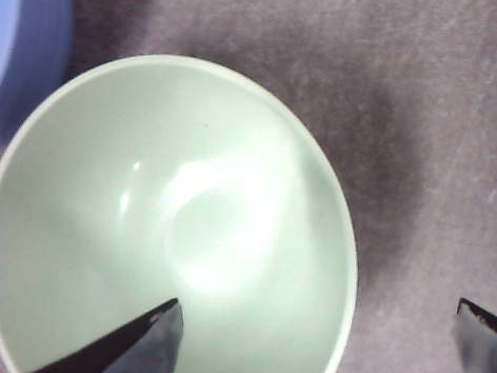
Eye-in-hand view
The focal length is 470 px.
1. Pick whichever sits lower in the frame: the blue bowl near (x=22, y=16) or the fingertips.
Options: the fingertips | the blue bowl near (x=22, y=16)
the fingertips
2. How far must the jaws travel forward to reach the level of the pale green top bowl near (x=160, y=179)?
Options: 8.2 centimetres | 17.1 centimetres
8.2 centimetres
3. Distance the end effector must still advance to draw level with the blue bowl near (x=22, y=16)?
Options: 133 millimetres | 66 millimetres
66 millimetres
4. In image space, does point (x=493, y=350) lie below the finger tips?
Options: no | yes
yes
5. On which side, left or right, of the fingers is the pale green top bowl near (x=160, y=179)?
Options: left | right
left
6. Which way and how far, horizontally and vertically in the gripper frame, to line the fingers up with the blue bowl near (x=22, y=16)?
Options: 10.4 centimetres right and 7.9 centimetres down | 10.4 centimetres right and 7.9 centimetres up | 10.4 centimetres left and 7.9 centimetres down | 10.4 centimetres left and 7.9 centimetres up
10.4 centimetres left and 7.9 centimetres up
